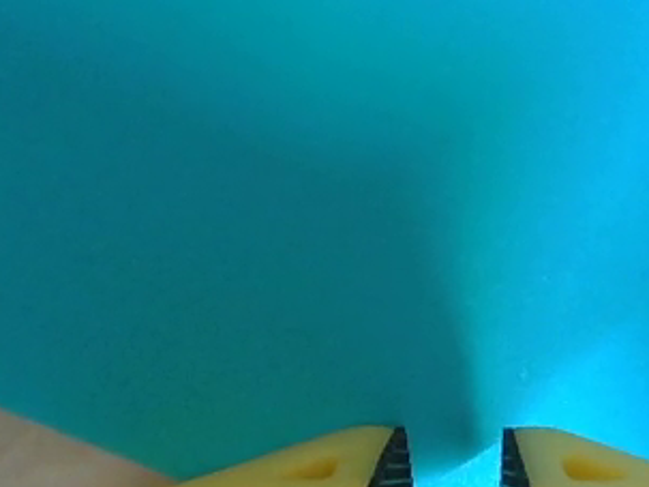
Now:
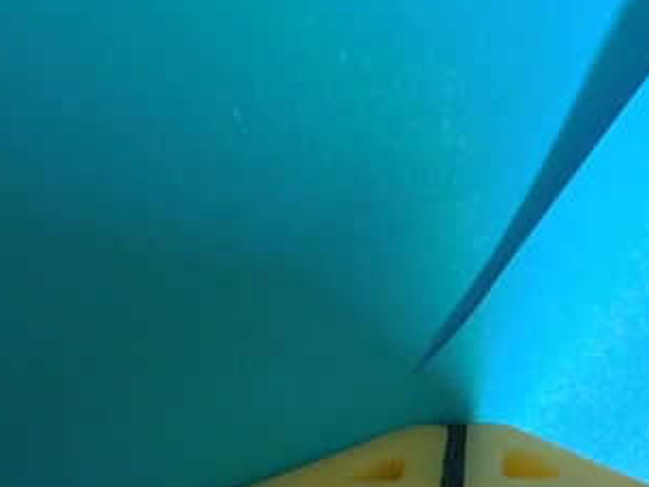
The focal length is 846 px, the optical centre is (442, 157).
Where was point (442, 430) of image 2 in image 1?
on the gripper
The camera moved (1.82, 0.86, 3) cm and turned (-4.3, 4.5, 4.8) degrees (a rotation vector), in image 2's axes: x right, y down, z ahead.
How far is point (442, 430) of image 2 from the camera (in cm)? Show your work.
In image 1: it moves with the camera, so can't triangulate
Depth ≈ 8.8 cm
